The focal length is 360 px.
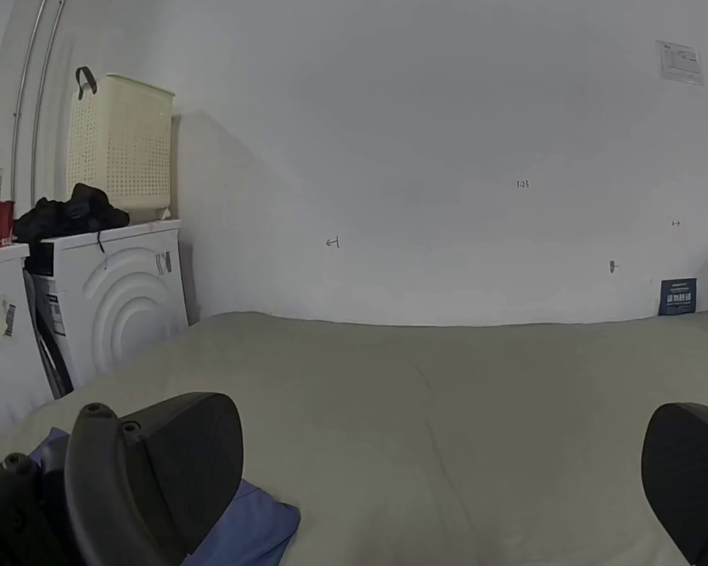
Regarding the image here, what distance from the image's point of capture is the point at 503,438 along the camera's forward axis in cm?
54.5

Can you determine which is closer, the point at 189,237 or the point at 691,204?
the point at 691,204

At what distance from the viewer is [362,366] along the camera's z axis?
0.88 meters

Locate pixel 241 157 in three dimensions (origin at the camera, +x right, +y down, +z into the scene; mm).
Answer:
(-444, -453, 1275)

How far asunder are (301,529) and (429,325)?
89.7 centimetres

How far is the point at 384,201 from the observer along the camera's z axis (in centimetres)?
116.2

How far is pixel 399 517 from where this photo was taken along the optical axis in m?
0.41

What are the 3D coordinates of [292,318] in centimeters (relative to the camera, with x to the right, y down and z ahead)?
(-23.6, 13.6, 135.8)

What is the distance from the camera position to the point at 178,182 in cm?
138.1

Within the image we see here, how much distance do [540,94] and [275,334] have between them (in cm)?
116.0

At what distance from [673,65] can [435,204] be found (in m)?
1.08

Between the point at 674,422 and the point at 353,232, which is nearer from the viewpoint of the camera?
the point at 674,422

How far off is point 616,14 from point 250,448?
1655 mm

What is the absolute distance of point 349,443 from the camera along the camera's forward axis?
58.5 centimetres

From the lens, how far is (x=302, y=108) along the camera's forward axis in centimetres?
117.0

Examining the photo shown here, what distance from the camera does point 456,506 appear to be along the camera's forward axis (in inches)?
16.46

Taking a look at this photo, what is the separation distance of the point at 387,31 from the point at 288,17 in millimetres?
413

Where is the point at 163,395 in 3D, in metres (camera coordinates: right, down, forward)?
(-0.437, 0.256, 0.728)

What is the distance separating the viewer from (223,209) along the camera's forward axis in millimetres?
1342

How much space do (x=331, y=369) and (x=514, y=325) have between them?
0.62 m

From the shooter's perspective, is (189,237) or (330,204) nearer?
(330,204)
